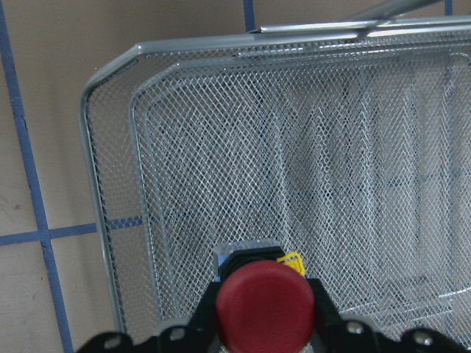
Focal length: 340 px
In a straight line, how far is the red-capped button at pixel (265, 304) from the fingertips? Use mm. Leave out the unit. 27
